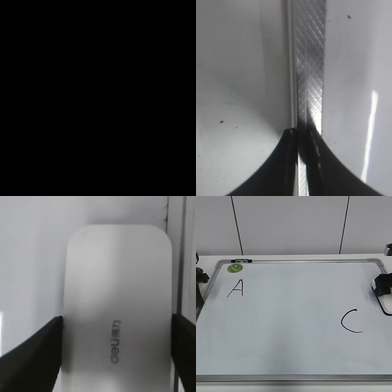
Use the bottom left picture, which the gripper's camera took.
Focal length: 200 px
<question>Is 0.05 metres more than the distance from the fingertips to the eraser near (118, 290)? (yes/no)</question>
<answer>yes</answer>
